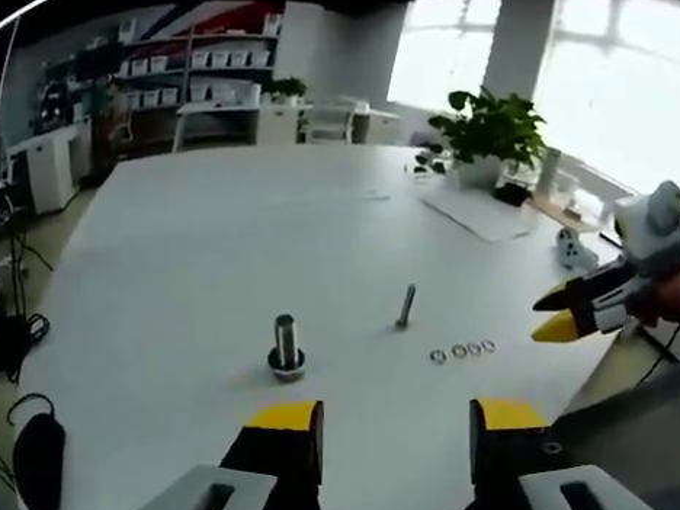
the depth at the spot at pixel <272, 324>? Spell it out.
thirty-four centimetres

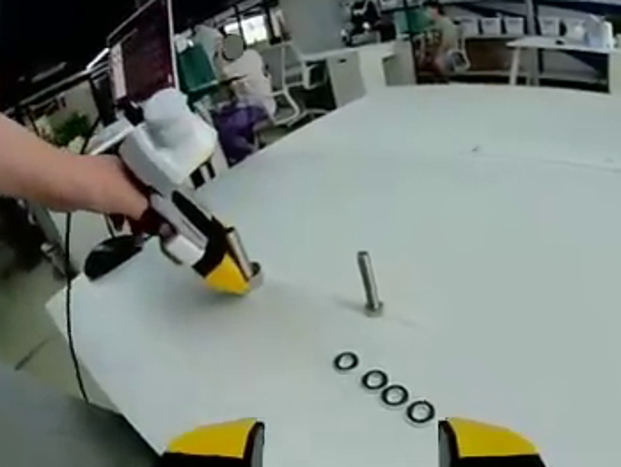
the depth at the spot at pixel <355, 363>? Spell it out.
twenty-seven centimetres

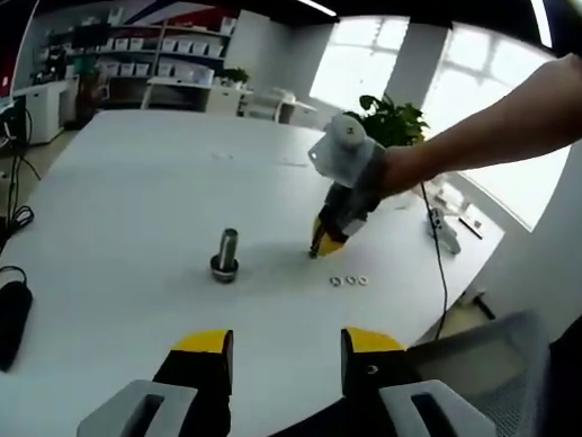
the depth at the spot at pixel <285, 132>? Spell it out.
one hundred ten centimetres

